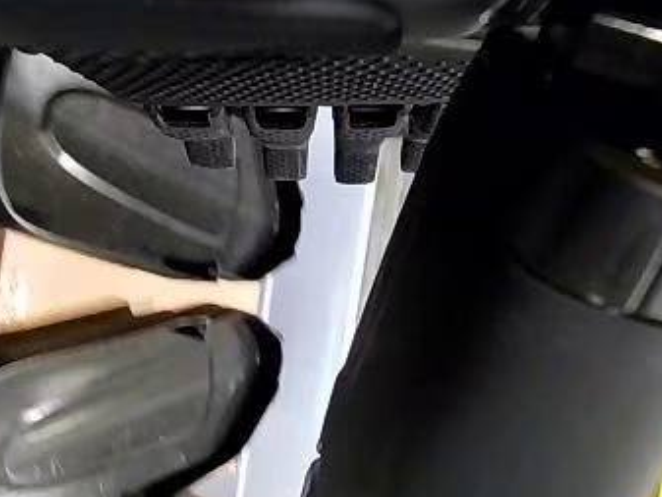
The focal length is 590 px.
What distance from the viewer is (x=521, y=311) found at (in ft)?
0.210

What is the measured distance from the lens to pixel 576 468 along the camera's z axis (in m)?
0.072

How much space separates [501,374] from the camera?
0.068 meters

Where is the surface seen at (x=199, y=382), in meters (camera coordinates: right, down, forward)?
(-0.097, 0.098, 0.441)

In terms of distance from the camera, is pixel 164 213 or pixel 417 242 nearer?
pixel 417 242

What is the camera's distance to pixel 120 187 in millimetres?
365

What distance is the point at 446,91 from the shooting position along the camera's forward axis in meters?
0.098

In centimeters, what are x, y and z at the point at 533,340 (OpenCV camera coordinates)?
(2.2, 1.0, 6.5)

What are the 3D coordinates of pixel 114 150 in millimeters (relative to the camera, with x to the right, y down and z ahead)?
(-131, -60, 357)

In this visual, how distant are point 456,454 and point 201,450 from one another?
416mm

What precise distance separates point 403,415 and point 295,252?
45.1 cm

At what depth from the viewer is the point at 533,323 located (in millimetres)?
64

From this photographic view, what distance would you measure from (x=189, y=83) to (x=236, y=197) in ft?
1.198

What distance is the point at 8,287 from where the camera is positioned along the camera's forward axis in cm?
32.5

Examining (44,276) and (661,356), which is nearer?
(661,356)

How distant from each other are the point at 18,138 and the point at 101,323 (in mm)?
127

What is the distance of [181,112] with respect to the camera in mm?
127

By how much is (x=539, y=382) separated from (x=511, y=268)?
1.4 cm

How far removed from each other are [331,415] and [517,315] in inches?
1.59

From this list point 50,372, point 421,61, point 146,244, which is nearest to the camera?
point 421,61

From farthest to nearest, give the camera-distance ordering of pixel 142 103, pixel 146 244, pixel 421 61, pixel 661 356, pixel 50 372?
pixel 146 244, pixel 50 372, pixel 142 103, pixel 421 61, pixel 661 356

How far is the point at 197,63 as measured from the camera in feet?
0.299
